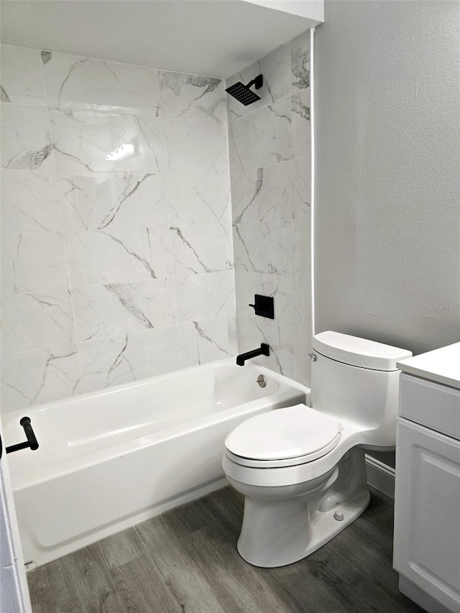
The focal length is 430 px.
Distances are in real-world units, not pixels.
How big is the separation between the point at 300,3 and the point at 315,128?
1.69ft

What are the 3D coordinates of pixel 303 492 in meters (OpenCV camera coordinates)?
(0.27, 0.68, 1.56)

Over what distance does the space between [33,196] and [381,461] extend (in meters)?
2.13

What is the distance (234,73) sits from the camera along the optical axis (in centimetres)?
252

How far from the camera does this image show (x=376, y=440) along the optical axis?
171 centimetres

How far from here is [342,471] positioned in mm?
1911

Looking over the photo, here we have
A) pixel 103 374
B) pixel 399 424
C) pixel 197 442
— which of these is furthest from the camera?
pixel 103 374

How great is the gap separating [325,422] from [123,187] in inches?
64.0

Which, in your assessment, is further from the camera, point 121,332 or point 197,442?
point 121,332

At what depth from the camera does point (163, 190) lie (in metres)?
2.50

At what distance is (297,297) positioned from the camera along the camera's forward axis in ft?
7.70

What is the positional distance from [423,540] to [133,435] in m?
1.59

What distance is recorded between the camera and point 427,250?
1.65 meters

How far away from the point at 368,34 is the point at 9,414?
2410mm

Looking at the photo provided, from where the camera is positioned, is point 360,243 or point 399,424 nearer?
point 399,424

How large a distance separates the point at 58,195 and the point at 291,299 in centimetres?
136

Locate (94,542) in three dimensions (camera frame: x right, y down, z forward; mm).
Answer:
(-570, 992, 1800)

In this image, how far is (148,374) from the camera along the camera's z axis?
2.61 meters

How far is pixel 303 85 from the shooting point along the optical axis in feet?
6.88

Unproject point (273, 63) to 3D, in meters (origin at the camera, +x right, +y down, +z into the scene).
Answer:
(0.23, -1.28, 2.26)

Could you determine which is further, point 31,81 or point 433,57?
point 31,81

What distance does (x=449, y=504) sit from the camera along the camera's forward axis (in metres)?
1.19

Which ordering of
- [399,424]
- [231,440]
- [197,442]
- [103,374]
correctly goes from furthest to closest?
[103,374], [197,442], [231,440], [399,424]
